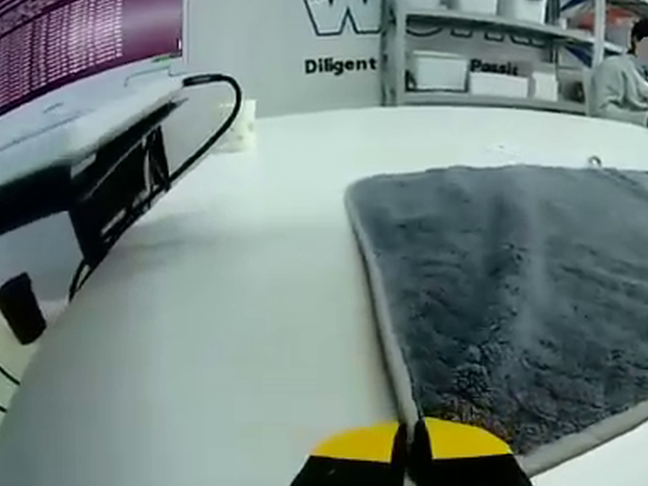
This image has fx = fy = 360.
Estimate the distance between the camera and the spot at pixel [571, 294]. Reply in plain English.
Looks like 6.3 inches.
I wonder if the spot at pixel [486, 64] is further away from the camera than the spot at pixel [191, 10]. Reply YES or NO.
YES
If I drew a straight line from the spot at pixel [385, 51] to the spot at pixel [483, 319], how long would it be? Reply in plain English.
Estimated: 105.7 inches.
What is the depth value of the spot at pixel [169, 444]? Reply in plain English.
4.8 inches from the camera.
